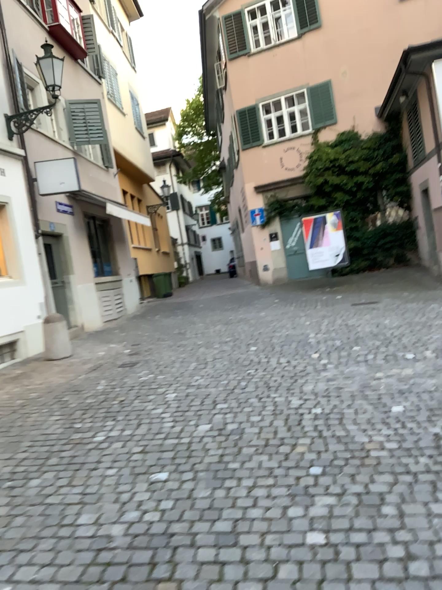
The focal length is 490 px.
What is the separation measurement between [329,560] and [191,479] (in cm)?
104

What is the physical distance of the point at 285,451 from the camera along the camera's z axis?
3127 millimetres

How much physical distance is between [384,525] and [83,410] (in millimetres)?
2896

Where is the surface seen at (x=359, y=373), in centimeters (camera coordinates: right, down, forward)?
(133, 81, 470)

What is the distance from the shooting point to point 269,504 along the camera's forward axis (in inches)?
99.3

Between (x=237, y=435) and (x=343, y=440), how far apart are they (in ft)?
2.39

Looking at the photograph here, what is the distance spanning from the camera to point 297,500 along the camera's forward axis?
254 cm

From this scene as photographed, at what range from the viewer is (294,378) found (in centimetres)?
471

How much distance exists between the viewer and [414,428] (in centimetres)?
331

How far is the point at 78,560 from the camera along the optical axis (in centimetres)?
225

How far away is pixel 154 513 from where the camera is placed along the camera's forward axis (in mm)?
2553

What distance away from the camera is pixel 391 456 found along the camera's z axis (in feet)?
9.61

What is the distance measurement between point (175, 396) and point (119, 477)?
1515 mm

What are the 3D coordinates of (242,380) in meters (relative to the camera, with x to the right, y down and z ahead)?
(0.21, 0.89, 4.79)

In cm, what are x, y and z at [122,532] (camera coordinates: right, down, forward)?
(-48, 120, 242)

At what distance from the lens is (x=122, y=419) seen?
4043 mm
